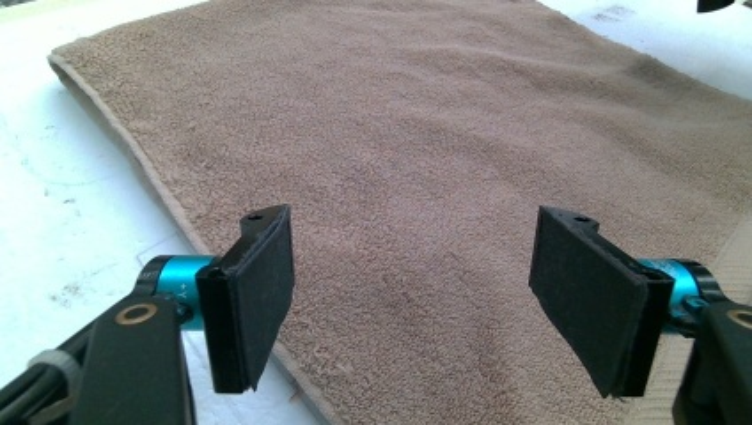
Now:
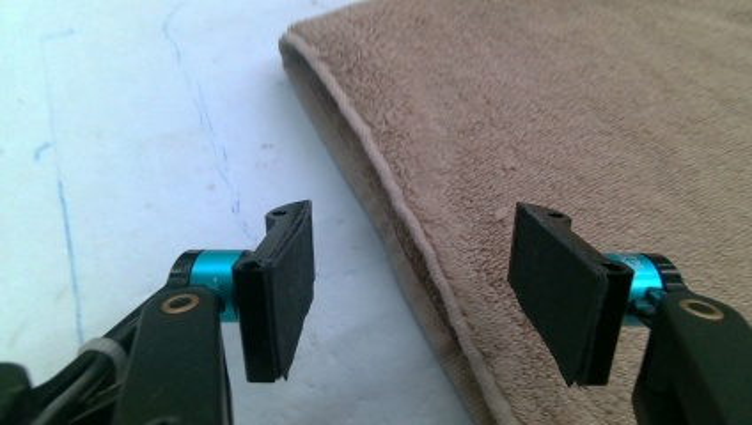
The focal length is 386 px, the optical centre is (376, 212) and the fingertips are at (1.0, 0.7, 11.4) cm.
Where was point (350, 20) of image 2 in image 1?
[89, 39]
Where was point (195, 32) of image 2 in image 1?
out of view
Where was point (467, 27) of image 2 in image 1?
[184, 35]
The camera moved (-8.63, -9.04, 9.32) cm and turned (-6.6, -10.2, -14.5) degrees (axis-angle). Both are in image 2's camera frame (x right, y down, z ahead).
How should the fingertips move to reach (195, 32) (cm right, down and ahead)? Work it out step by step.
Same point in image 1: out of view, so can't triangulate
Depth by eye ≈ 18.3 cm
Right of the camera = (x − centre x) × depth / focal length = (195 − 376) × 18.3 / 386 = -8.6 cm
Down from the camera = (y − centre y) × depth / focal length = (32 − 212) × 18.3 / 386 = -8.5 cm
From the fingertips = (right, down, depth) − fingertips = (-8.6, -8.5, 18.3) − (1.0, 0.7, 11.4) = (-9.6, -9.2, 6.9) cm
Between the fingers? no
